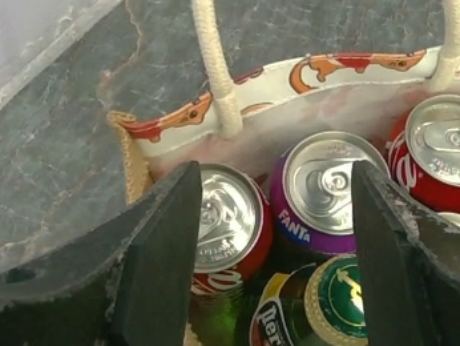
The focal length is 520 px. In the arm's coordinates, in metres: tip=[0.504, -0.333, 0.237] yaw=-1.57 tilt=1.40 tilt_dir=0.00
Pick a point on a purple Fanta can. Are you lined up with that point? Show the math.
Purple Fanta can: pixel (335, 181)
Spot straight below the gripper: (278, 267)
Error right in the image ≈ 0.029 m
Error up in the image ≈ 0.036 m
Image right, in the arm's axes = (cos(yaw), sin(yaw)) = (cos(-1.57), sin(-1.57)) = (0.001, -1.000)
Image up, in the arm's axes = (-sin(yaw), cos(yaw)) = (1.000, 0.001)
Move = error right × image right + error up × image up = 0.029 × (0.001, -1.000) + 0.036 × (1.000, 0.001) = (0.036, -0.029) m
New position = tip + move = (0.504, -0.333) + (0.036, -0.029) = (0.540, -0.362) m
Distance to move = √(0.036² + (-0.029)²) = 0.046 m
Lined up (within 0.02 m)? 0.046 ≥ 0.02, so no
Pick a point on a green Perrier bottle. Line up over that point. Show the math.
Green Perrier bottle: pixel (317, 328)
Spot straight below the gripper: (278, 267)
Error right in the image ≈ 0.013 m
Error up in the image ≈ -0.039 m
Image right, in the arm's axes = (cos(yaw), sin(yaw)) = (cos(-1.57), sin(-1.57)) = (0.001, -1.000)
Image up, in the arm's axes = (-sin(yaw), cos(yaw)) = (1.000, 0.001)
Move = error right × image right + error up × image up = 0.013 × (0.001, -1.000) + (-0.039) × (1.000, 0.001) = (-0.039, -0.013) m
New position = tip + move = (0.504, -0.333) + (-0.039, -0.013) = (0.465, -0.346) m
Distance to move = √((-0.039)² + (-0.013)²) = 0.041 m
Already lined up (within 0.02 m)? 0.041 ≥ 0.02, so no
